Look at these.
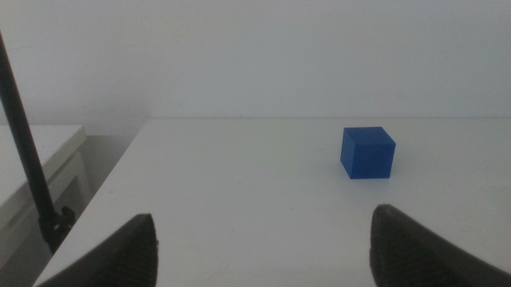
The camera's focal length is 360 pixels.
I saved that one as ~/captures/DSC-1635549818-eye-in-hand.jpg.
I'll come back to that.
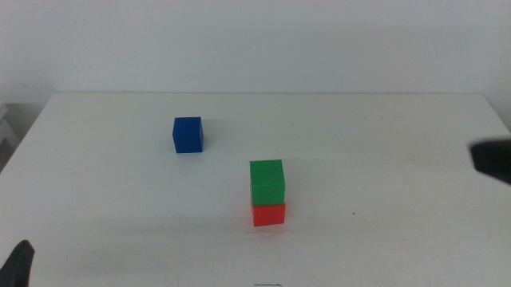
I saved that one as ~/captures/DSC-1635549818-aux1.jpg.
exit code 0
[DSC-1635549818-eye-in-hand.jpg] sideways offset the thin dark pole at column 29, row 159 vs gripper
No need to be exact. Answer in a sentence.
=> It comes to 272 millimetres left.
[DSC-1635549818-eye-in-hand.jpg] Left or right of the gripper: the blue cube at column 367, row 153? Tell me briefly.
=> Hmm, right.
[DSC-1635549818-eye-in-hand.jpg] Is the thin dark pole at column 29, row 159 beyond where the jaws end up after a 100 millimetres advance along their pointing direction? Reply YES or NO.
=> YES
